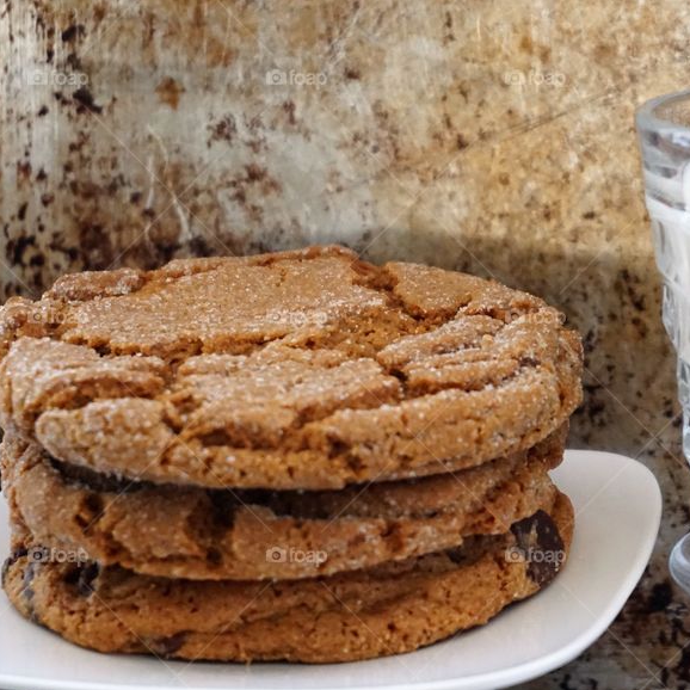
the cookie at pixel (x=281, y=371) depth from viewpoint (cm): 32.4
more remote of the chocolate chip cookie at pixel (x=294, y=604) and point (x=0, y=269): point (x=0, y=269)
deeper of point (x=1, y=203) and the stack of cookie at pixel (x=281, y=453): point (x=1, y=203)
